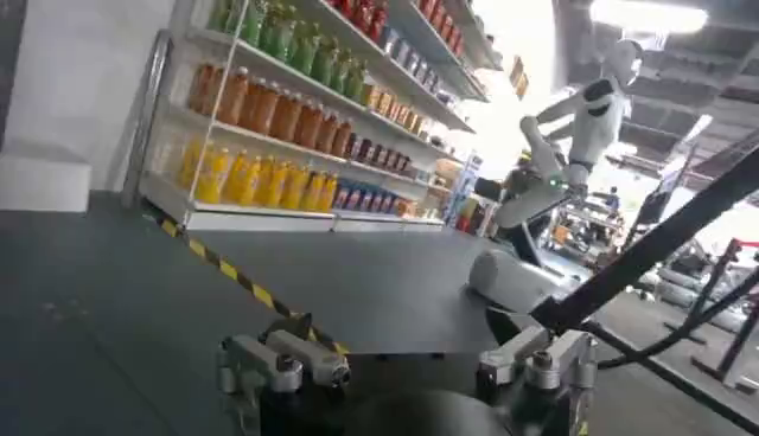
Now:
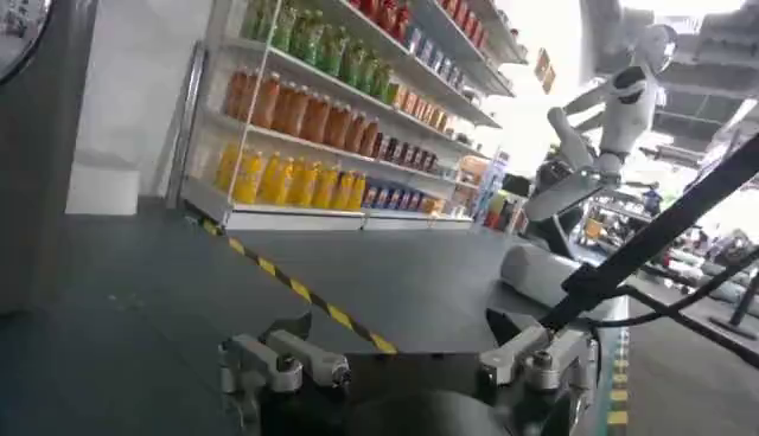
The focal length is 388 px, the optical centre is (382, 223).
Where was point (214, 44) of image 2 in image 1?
[178, 34]
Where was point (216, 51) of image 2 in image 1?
[180, 42]
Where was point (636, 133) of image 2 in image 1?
[603, 144]
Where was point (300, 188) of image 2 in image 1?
[268, 188]
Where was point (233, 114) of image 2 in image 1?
[197, 108]
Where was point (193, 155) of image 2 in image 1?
[154, 150]
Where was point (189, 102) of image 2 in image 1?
[150, 94]
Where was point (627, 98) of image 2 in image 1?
[596, 111]
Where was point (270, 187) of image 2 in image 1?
[236, 186]
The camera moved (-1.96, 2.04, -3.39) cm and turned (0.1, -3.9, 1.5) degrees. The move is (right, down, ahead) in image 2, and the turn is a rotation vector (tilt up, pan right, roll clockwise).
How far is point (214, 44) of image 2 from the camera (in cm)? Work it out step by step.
In image 1: (178, 34)
Lens distortion: small
With the camera's turn undone = (178, 34) rotated by (-0.1, 3.9, -1.5) degrees = (206, 46)
Shift in x = 206 − 214 = -8 px, too small to triangulate
Depth by eye ≈ 170.5 cm
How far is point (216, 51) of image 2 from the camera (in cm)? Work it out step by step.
In image 1: (180, 42)
Lens distortion: small
With the camera's turn undone = (180, 42) rotated by (-0.1, 3.9, -1.5) degrees = (208, 54)
Shift in x = 208 − 216 = -8 px, too small to triangulate
Depth by eye ≈ 172.0 cm
